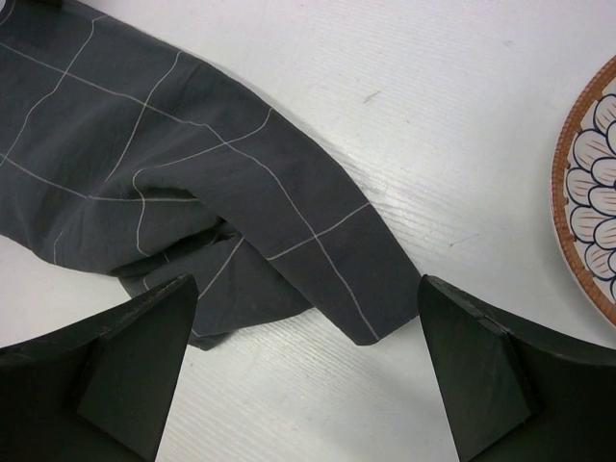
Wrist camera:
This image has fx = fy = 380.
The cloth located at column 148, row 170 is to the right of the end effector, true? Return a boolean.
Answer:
False
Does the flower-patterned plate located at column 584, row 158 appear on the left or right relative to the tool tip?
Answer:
right
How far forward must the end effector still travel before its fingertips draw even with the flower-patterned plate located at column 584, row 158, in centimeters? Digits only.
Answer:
9.3
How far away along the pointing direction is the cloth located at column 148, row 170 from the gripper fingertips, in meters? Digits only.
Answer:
0.097
